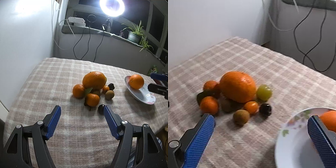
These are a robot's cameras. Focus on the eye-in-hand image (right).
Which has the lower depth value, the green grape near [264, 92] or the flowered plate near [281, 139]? The flowered plate.
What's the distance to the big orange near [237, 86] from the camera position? 24.7cm.
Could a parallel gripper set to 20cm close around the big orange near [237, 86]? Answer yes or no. Yes.
